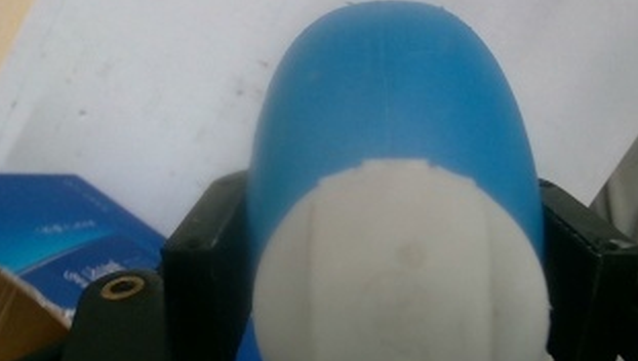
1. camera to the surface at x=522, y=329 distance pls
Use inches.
2.4 in
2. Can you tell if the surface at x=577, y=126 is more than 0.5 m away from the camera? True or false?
False
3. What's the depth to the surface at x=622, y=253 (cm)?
6.9 cm
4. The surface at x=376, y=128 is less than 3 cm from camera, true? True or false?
False
